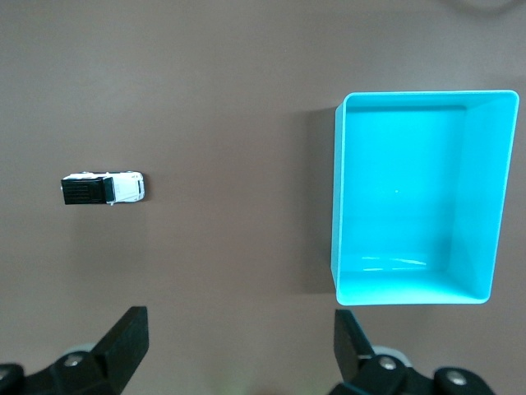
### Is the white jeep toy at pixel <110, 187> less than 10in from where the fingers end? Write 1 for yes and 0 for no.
0

